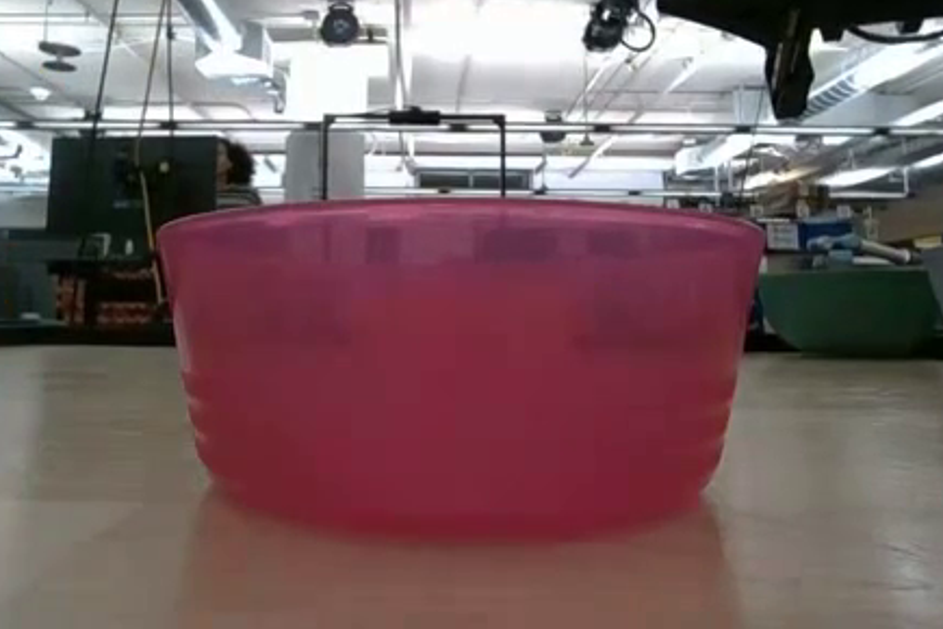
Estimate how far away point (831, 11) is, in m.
0.414
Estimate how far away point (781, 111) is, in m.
0.476
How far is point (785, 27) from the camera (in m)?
0.448
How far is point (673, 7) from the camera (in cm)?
45.0
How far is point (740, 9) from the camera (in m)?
0.439
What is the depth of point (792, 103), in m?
0.469
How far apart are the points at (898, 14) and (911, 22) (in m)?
0.010
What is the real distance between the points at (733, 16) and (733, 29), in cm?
0.9
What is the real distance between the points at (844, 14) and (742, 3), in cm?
5.7
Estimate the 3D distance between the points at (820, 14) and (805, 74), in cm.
3.8
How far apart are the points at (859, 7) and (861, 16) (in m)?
0.008
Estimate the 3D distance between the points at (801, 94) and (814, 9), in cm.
5.3
